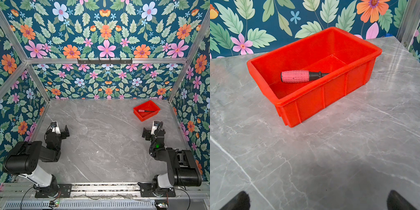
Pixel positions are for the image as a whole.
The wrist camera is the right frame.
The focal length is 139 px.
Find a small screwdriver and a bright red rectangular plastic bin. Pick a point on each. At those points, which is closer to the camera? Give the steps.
Small screwdriver: at (297, 76), depth ≈ 26.4 cm
Bright red rectangular plastic bin: at (313, 101), depth ≈ 21.0 cm
Comparison: 21.0 < 26.4
Closer to the camera: bright red rectangular plastic bin
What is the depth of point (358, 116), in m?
0.225
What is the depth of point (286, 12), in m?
0.357
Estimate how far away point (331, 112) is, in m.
0.235
